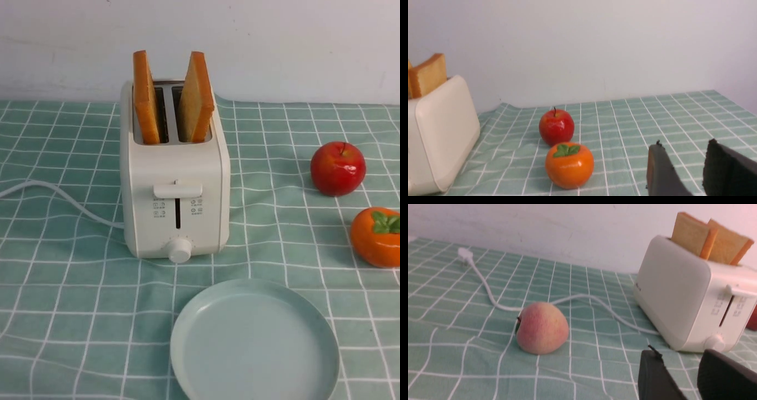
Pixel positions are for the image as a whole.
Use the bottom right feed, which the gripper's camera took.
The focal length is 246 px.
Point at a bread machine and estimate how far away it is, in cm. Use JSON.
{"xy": [683, 293], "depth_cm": 42.1}
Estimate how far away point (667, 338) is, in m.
0.45
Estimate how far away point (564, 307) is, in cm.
50.3
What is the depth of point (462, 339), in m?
0.32
